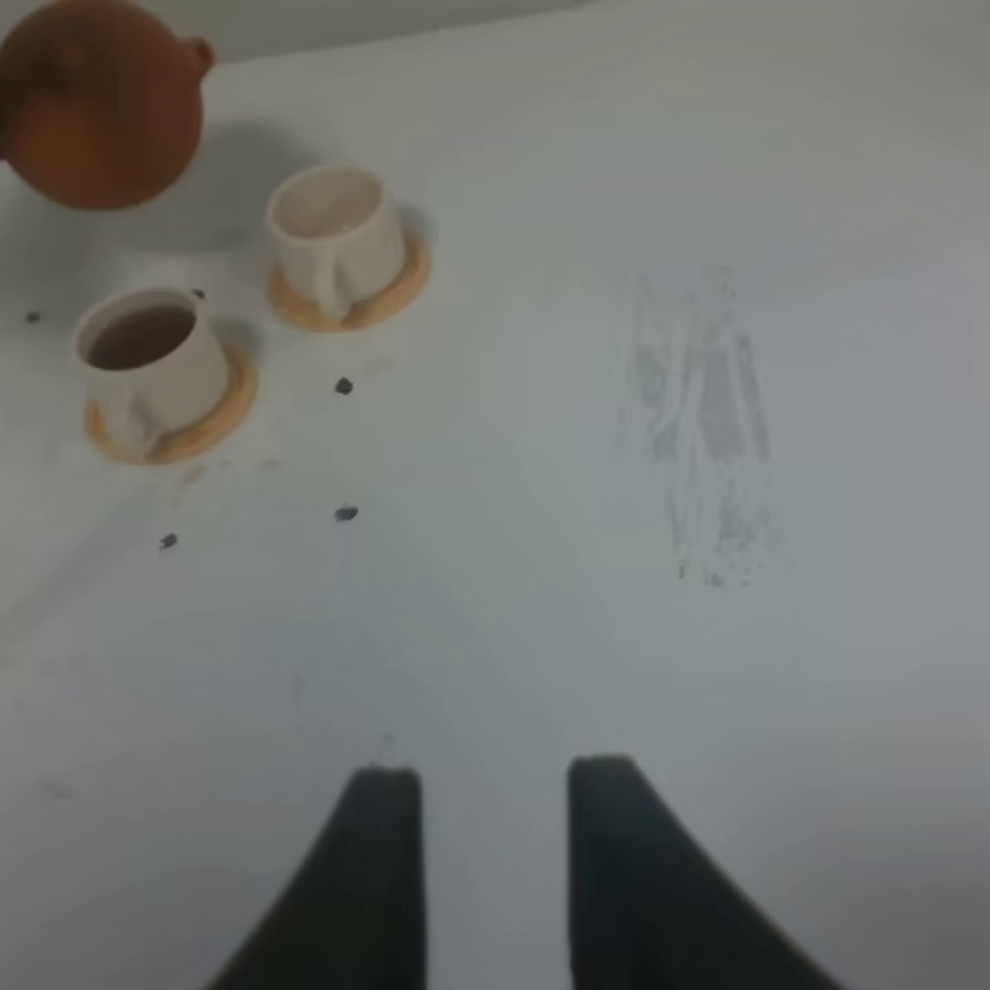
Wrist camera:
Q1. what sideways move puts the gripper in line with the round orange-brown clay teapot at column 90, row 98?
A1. I'd say 12.7 cm left.

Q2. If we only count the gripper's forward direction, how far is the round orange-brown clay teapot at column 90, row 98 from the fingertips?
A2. 37.8 cm more.

